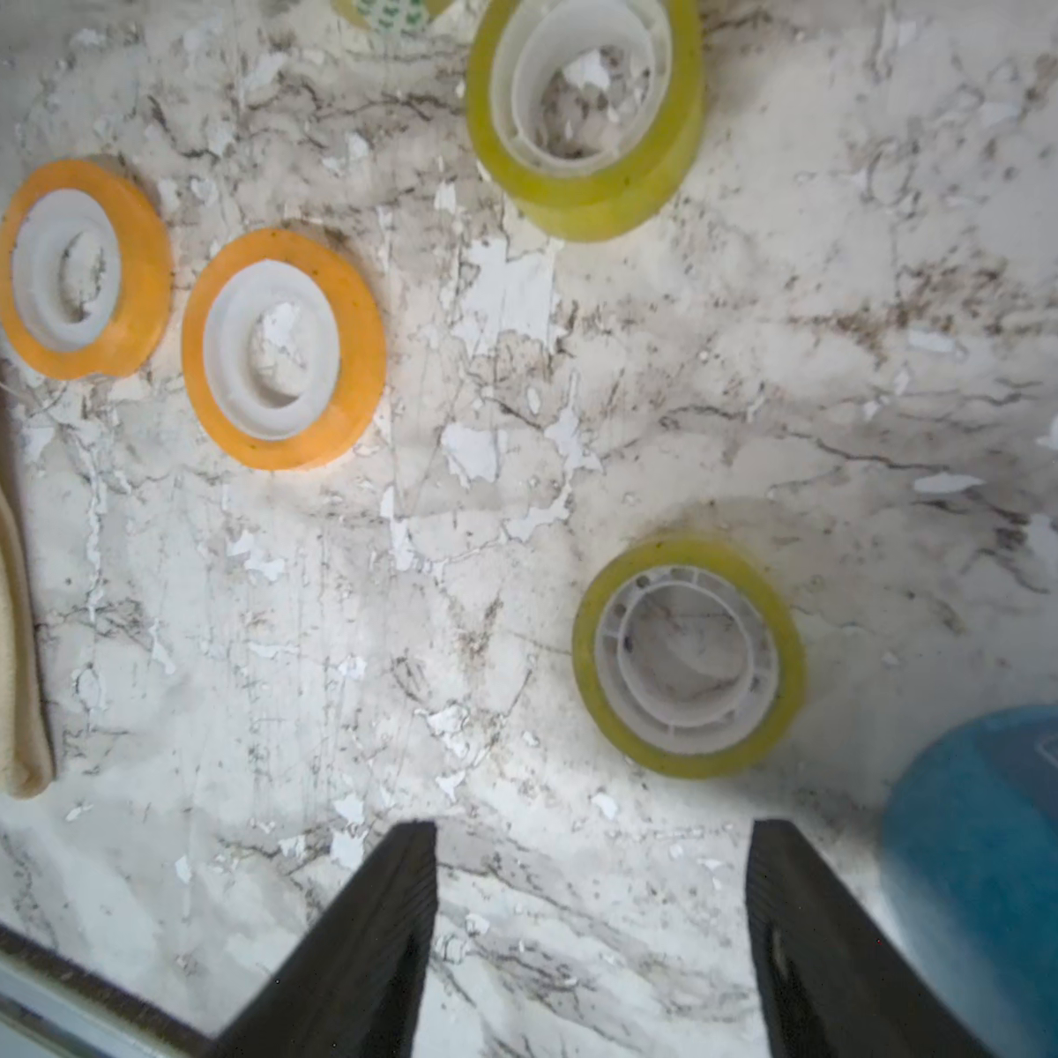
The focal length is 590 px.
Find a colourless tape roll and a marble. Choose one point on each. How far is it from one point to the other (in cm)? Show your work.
Colourless tape roll: at (684, 644), depth ≈ 13.3 cm
Marble: at (995, 346), depth ≈ 11.4 cm
Gap in the image plane ≈ 8.0 cm
Depth gap = 13.3 - 11.4 = 1.9 cm
Straight-line distance = sqrt(gap in the image plane^2 + depth gap^2) = sqrt(8.0^2 + 1.9^2) = 8.2 cm
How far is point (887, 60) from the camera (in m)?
0.114
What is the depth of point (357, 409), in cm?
14.2
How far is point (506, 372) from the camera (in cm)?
13.8
